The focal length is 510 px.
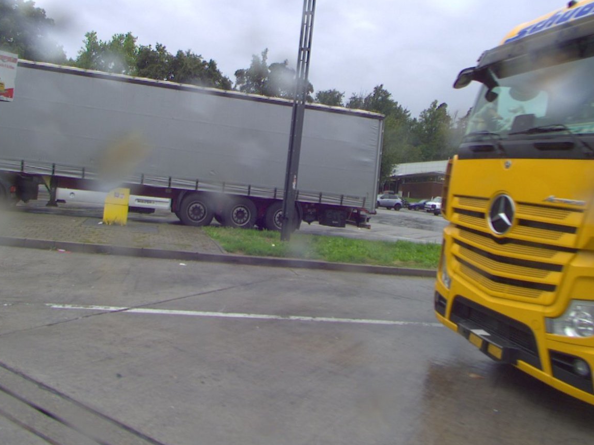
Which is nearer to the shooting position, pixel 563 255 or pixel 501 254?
pixel 563 255

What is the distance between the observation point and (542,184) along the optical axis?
173 inches

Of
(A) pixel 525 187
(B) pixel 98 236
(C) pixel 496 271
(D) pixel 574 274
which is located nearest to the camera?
(D) pixel 574 274

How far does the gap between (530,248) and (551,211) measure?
36cm

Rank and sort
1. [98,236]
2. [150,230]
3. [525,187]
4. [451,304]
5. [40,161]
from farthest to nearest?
[40,161]
[150,230]
[98,236]
[451,304]
[525,187]

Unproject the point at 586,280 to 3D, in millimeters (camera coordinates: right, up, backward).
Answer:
(2123, -406, -3997)

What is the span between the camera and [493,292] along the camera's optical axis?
16.0 feet

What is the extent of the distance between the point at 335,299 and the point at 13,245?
18.4ft

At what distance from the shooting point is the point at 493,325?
4.90m

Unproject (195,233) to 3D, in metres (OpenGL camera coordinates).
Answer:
(-2.39, -0.26, -11.83)

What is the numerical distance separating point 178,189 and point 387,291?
8.12m

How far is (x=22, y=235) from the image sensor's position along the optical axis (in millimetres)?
8827

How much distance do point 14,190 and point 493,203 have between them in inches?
586

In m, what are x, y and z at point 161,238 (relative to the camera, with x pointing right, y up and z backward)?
(-2.79, -0.32, -10.33)

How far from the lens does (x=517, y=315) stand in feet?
15.0

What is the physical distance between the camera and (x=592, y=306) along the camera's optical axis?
4025mm

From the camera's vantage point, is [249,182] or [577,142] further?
[249,182]

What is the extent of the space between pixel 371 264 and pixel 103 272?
538 centimetres

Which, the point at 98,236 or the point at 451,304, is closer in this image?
the point at 451,304

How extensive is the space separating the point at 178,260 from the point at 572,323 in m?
6.48

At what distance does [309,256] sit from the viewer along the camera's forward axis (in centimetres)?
1027

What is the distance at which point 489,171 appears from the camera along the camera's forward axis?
5076 millimetres

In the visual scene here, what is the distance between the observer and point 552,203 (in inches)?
169
